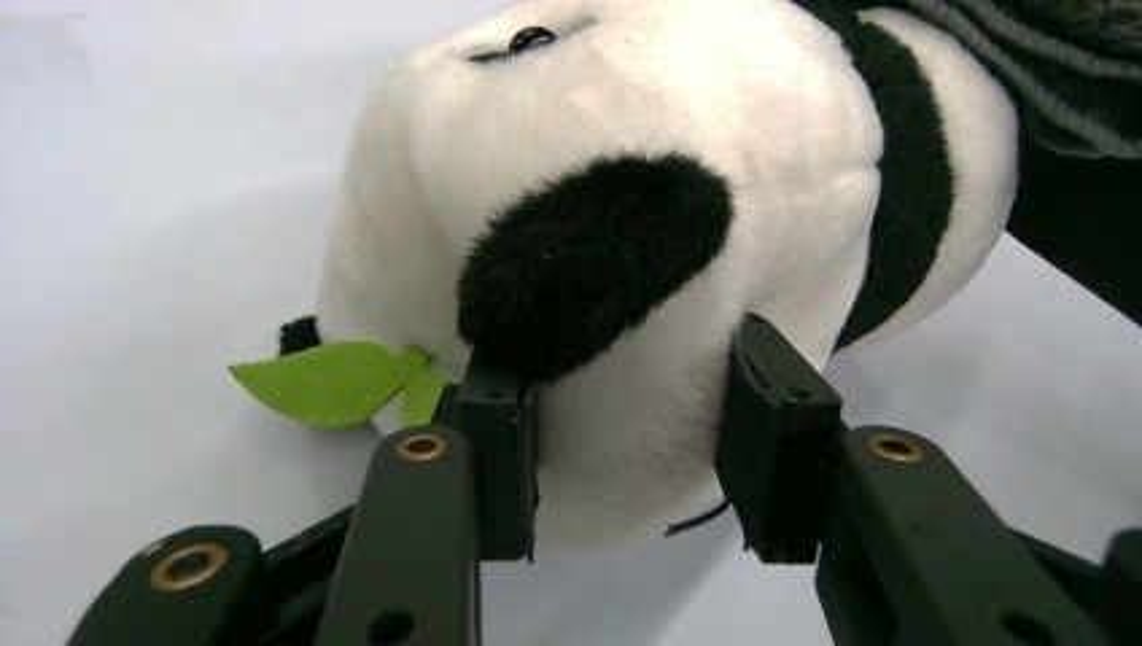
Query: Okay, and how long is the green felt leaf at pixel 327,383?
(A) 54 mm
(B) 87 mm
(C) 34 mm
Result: C
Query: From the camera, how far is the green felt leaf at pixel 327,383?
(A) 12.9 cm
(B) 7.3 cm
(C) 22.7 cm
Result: A
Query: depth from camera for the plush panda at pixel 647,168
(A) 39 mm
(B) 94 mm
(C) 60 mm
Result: B
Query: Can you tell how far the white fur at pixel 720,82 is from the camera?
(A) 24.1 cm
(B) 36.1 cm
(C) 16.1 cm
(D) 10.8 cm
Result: D
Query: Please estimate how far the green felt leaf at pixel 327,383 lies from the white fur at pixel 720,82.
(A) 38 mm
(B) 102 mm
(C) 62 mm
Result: B
